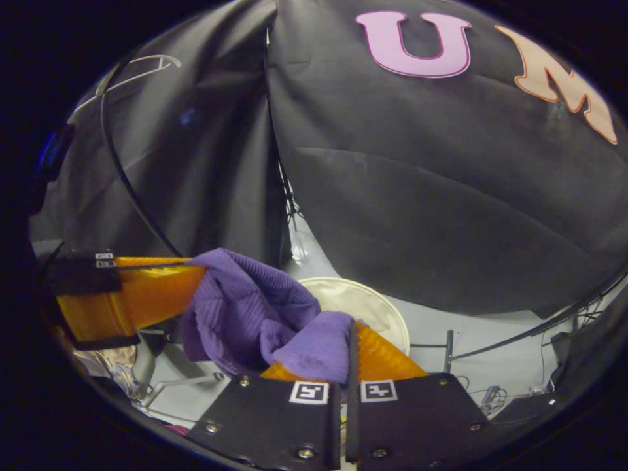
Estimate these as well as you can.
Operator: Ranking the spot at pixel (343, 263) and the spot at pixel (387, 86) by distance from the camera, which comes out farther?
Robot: The spot at pixel (343, 263).
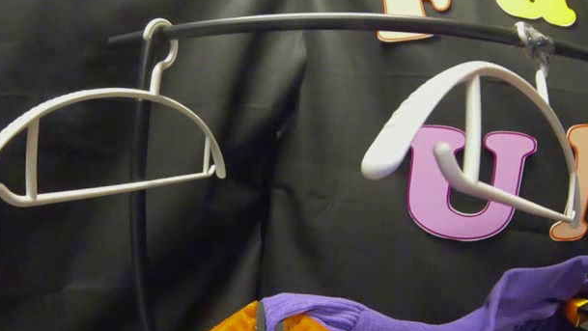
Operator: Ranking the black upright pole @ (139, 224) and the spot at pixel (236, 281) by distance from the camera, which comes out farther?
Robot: The spot at pixel (236, 281).
